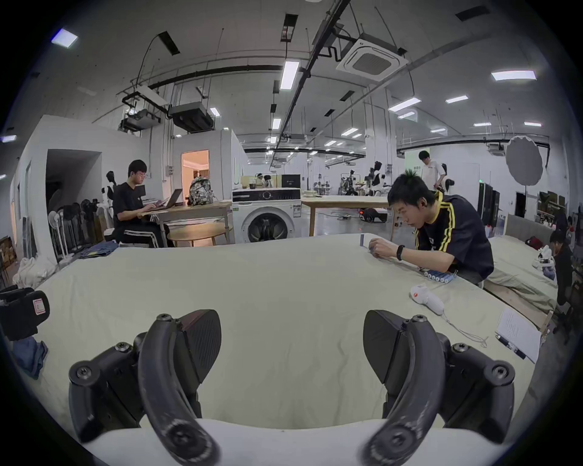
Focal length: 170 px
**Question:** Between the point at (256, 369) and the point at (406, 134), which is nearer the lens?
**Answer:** the point at (256, 369)

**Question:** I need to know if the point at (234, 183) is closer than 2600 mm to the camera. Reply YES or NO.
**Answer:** NO

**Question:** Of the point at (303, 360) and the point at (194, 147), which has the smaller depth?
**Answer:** the point at (303, 360)

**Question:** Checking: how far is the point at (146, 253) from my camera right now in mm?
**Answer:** around 746 mm

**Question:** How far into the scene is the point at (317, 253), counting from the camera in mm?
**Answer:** around 792 mm

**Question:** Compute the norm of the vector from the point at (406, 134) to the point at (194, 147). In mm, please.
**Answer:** around 10454 mm

